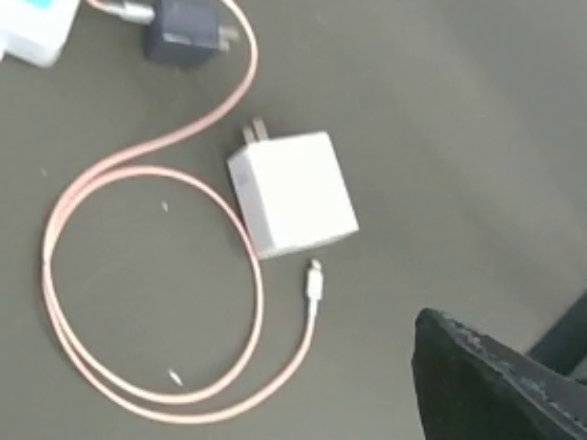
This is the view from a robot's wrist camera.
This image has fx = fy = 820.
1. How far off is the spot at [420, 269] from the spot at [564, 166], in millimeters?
154 millimetres
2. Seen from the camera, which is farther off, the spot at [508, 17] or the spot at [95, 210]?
The spot at [508, 17]
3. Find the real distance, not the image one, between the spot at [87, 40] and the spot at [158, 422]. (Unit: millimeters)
207 millimetres
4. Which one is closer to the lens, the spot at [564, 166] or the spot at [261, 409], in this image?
The spot at [261, 409]
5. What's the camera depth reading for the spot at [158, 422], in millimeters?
397 millimetres
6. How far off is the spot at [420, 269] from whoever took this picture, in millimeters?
504 millimetres
